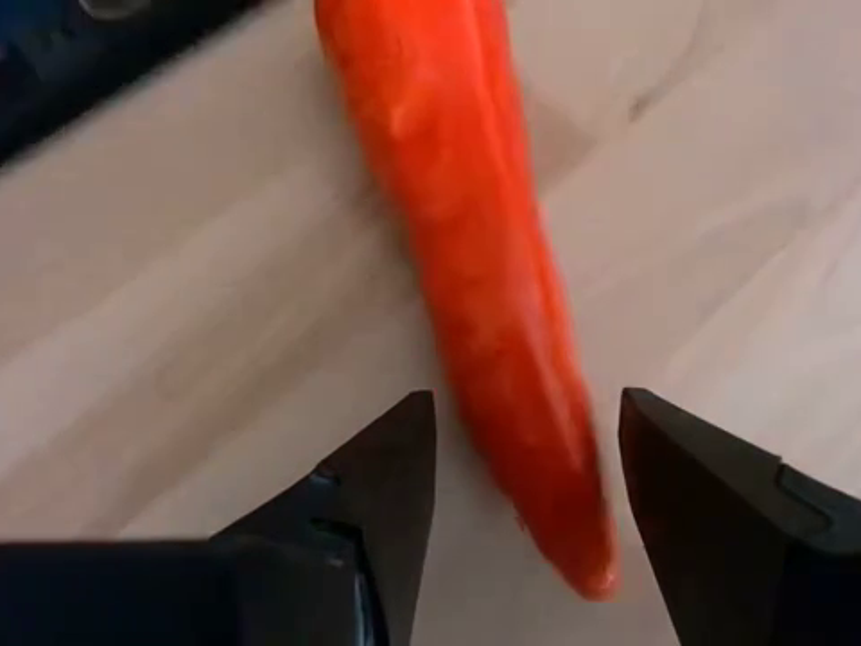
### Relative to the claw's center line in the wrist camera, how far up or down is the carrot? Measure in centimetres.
up: 6.6 centimetres

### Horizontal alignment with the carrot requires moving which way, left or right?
left

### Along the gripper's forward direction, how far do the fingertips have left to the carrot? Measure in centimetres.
~2.7 centimetres

